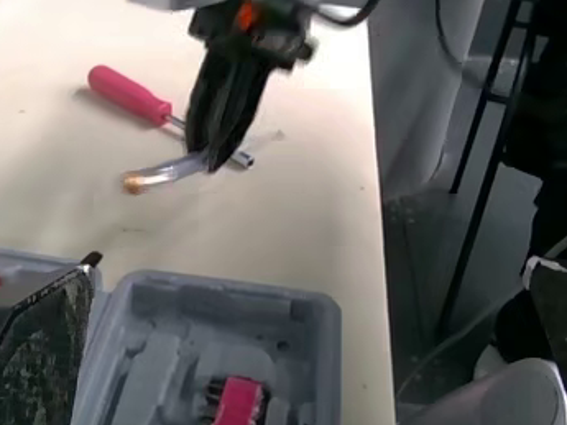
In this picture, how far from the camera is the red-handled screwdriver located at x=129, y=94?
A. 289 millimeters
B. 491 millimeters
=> B
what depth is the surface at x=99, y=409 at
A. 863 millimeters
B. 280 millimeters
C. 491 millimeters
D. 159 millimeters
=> B
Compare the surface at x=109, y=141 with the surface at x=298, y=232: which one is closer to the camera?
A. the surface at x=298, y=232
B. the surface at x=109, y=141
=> A
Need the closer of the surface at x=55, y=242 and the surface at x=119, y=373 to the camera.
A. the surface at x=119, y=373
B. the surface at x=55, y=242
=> A
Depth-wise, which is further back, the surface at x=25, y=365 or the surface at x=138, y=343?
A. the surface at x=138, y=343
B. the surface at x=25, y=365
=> A
